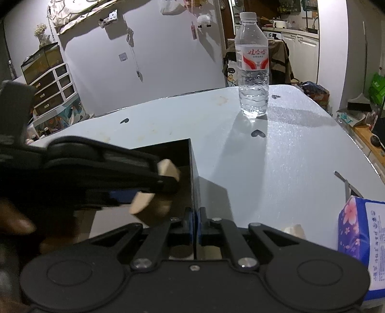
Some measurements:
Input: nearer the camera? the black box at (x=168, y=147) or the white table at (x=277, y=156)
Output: the black box
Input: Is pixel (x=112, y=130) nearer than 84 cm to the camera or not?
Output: yes
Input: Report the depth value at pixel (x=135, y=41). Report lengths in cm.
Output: 92 cm
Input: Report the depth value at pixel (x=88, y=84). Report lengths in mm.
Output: 1084 mm
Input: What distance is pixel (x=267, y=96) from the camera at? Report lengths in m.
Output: 0.34 m
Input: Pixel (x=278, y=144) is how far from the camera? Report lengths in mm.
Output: 291 mm
